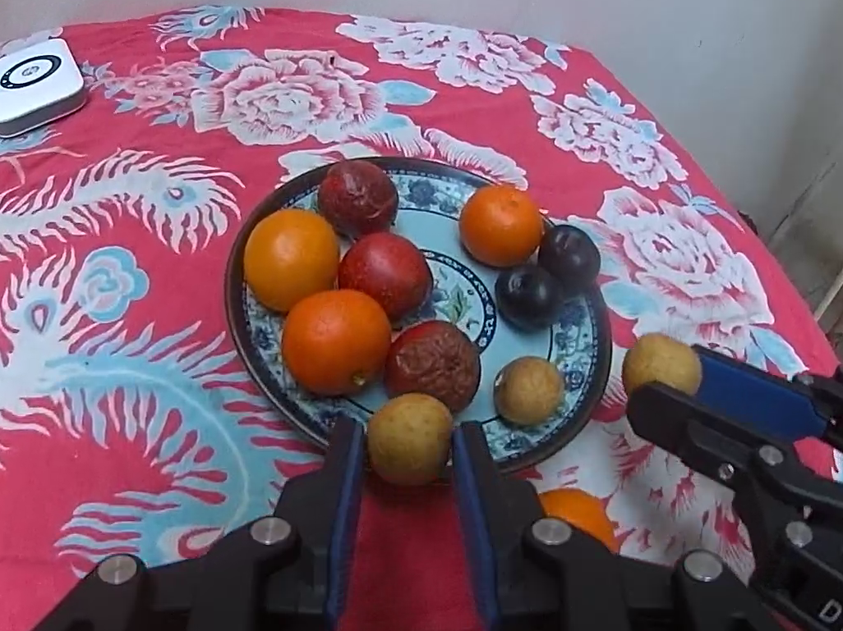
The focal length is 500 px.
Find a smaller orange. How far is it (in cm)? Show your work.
Position in the image: (499, 217)
Edge pixels: (462, 210), (540, 241)
Size in pixels = √((540 − 462)² + (241 − 210)²) = 84 px
Physical size ≈ 3.4 cm
Distance from the camera = focal length × physical size / size in pixels = 500 × 3.4 / 84 = 20.2 cm
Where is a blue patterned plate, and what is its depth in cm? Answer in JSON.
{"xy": [577, 342], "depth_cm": 19.3}
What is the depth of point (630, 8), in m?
0.405
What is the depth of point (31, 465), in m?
0.124
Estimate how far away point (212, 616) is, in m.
0.057
